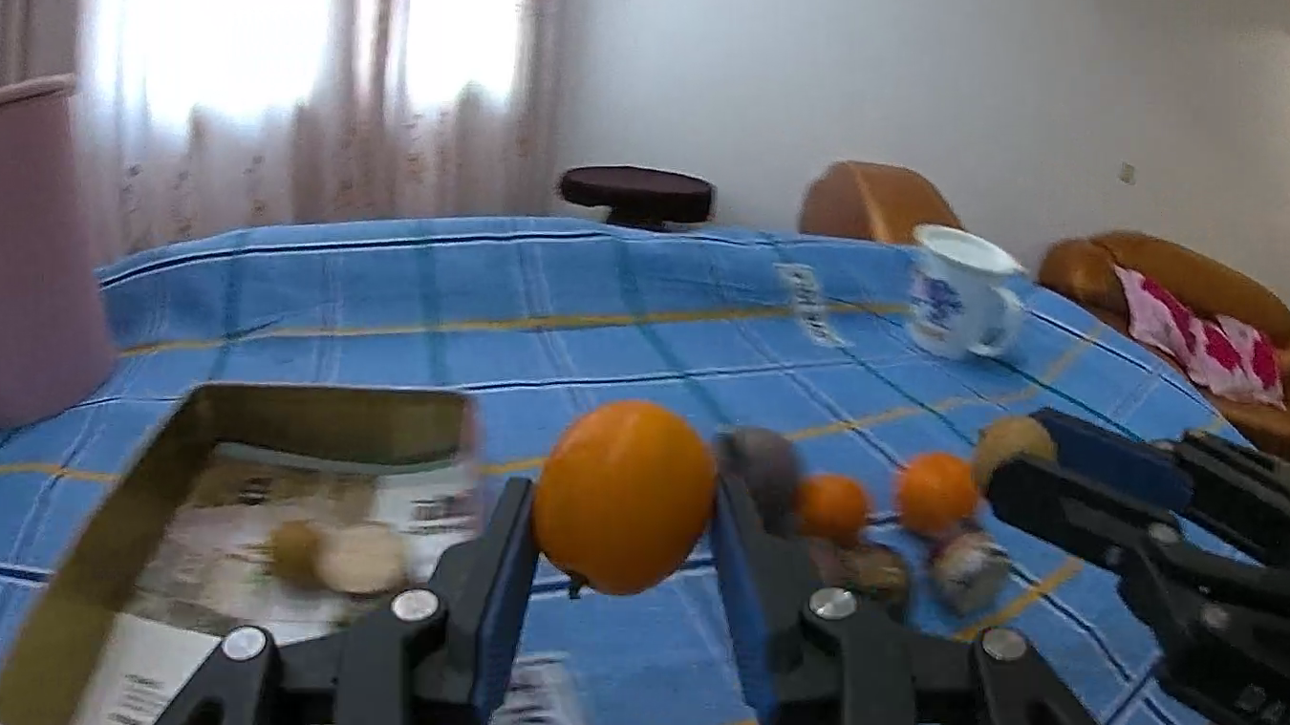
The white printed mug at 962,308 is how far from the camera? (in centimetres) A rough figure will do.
Roughly 44 centimetres from the viewpoint.
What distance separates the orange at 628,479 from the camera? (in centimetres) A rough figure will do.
Approximately 10 centimetres.
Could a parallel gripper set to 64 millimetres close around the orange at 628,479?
yes
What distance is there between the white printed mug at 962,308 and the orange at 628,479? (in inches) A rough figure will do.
I'd say 17 inches.
